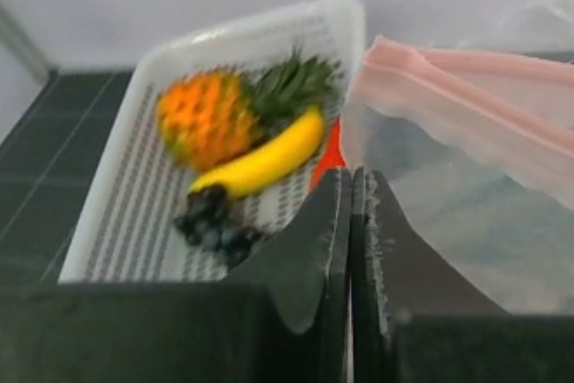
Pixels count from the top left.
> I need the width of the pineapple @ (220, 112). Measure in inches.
Around 3.0 in
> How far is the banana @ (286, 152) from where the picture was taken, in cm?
Around 67.5 cm
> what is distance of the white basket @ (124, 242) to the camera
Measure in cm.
Around 62.7 cm
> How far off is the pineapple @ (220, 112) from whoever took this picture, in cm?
Around 66.4 cm
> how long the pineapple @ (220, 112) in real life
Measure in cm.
Around 18.6 cm
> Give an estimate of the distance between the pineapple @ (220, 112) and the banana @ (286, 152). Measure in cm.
Around 7.5 cm
